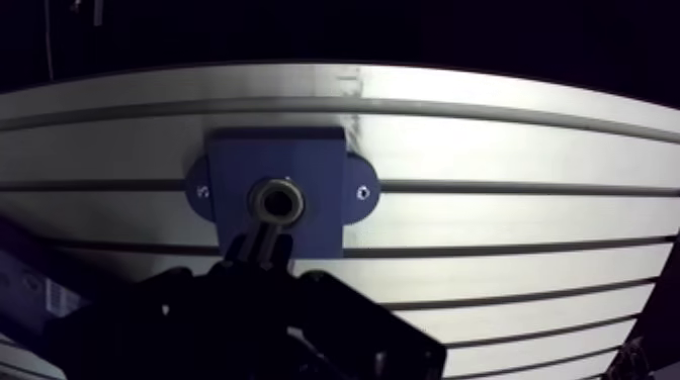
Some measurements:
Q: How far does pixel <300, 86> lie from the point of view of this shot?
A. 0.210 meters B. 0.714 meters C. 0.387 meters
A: A.
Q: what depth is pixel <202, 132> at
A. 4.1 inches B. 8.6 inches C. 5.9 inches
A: B.
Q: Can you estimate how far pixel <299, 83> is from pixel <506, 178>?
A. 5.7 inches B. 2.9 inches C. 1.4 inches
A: A.
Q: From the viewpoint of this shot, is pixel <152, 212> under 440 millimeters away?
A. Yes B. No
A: A.
